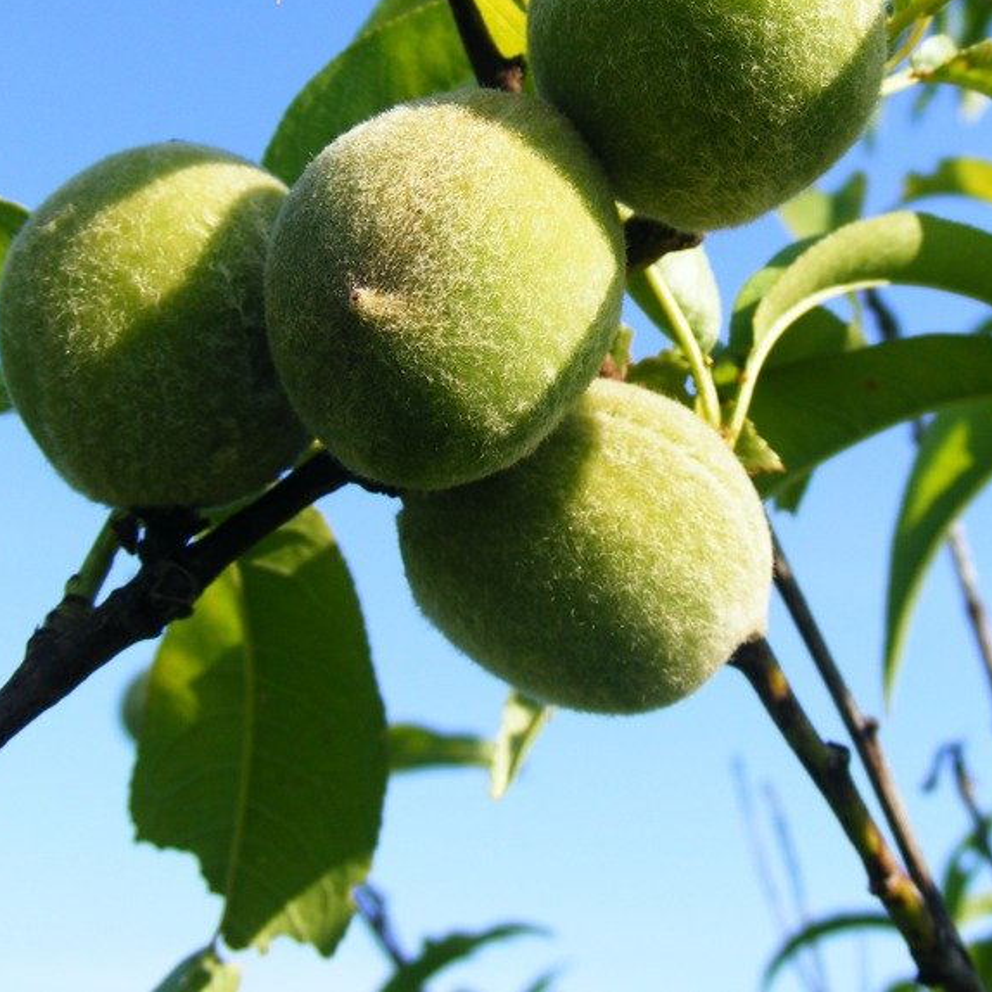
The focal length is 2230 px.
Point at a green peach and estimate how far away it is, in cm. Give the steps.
Location: (443, 287)
Edge pixels: (360, 474), (526, 97)
Span in the image = √((526 - 360)² + (474 - 97)²) = 412 px
True span ≈ 4.1 cm
Depth = focal length × true span / span in the image = 2230 × 4.1 / 412 = 22.2 cm
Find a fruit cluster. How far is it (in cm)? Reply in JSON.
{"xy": [483, 284], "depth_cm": 21.7}
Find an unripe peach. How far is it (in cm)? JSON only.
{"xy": [709, 28], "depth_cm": 22.5}
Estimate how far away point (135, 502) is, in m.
0.244
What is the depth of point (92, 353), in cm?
23.6
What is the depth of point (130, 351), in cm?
23.6
